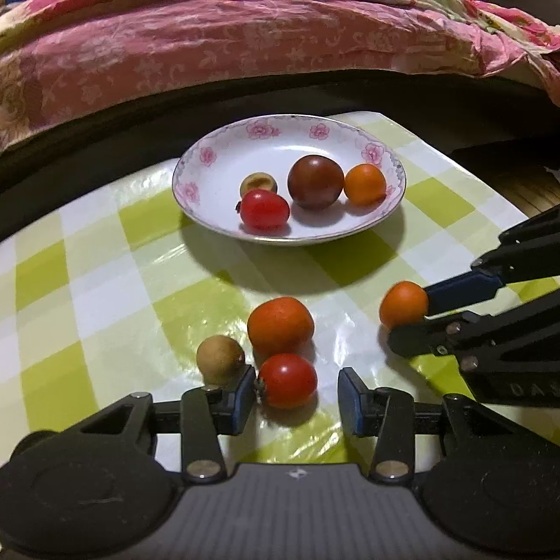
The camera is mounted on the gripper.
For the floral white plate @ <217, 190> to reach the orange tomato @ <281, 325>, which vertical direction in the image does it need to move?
Down
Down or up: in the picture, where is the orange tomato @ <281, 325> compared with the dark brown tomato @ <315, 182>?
Down
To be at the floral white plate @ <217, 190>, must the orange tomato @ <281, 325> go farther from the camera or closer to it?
Farther
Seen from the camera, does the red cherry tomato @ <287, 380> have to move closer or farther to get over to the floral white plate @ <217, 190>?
Farther
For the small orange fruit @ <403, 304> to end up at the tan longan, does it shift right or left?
Left
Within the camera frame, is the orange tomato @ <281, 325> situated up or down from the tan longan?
Down
